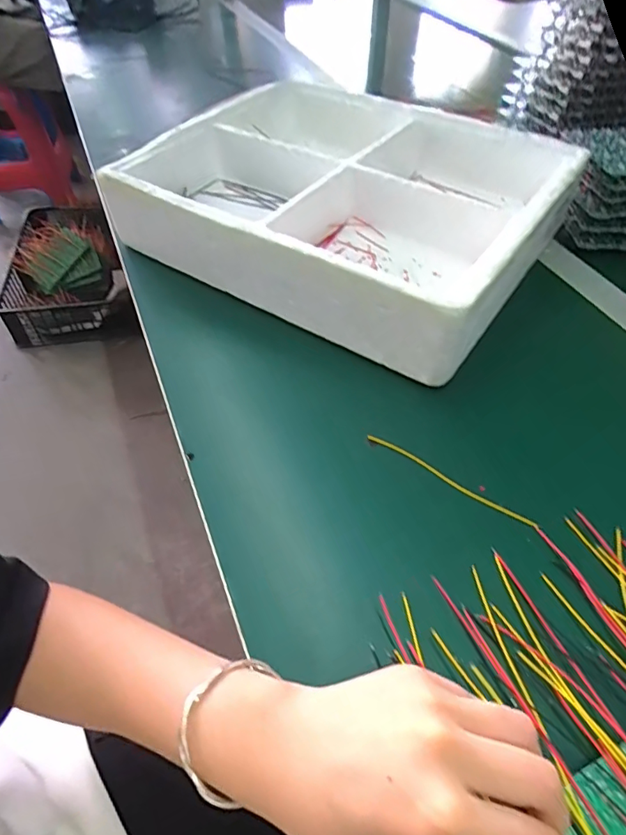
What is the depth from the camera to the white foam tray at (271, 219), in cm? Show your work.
Opposite edges: (97, 169), (475, 343)
True size across the line of sight ~ 43.4 cm
Size in pixels = sqrt((475 - 97)**2 + (343 - 169)**2) = 416 px
Focal length ~ 500 px
Distance from the camera = focal length * true size / size in pixels = 500 * 43.4 / 416 = 52.2 cm
